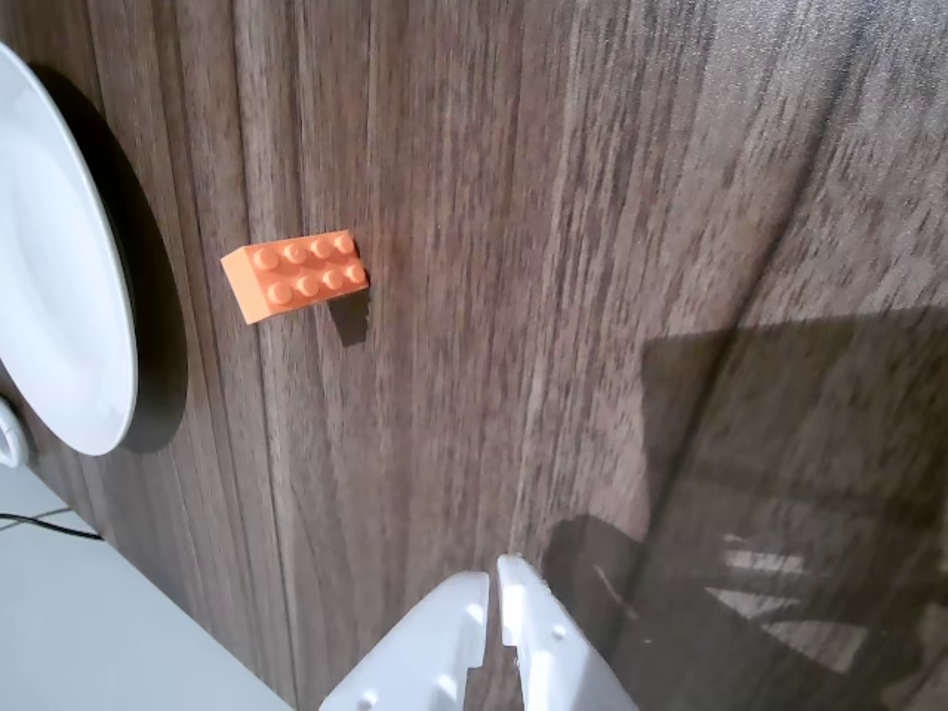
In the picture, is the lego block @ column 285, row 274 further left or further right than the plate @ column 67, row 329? Right.
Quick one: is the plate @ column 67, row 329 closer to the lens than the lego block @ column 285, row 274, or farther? Farther.
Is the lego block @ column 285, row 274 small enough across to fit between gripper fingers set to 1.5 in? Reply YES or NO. YES.
